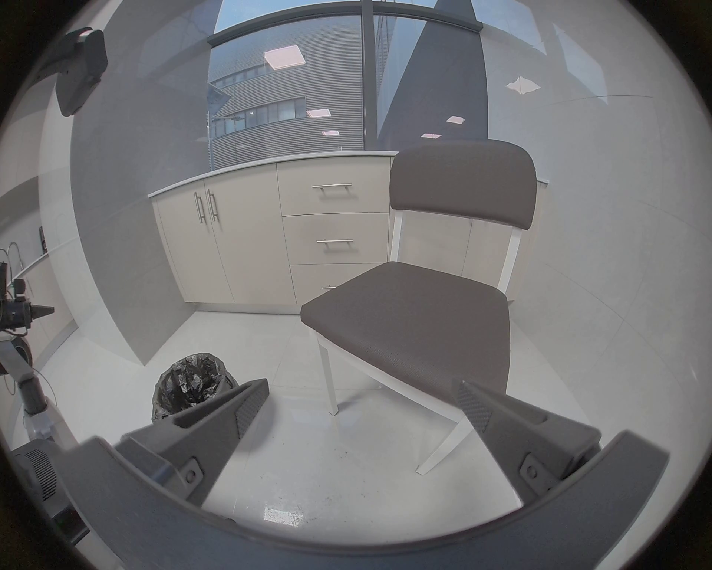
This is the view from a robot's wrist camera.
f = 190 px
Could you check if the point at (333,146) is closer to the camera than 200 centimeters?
Yes.
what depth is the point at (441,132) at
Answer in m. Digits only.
0.988
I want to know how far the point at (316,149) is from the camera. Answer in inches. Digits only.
43.6
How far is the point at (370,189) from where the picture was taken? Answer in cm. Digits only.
69.8
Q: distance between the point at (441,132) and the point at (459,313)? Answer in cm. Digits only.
128.1
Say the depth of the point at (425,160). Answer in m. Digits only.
0.443
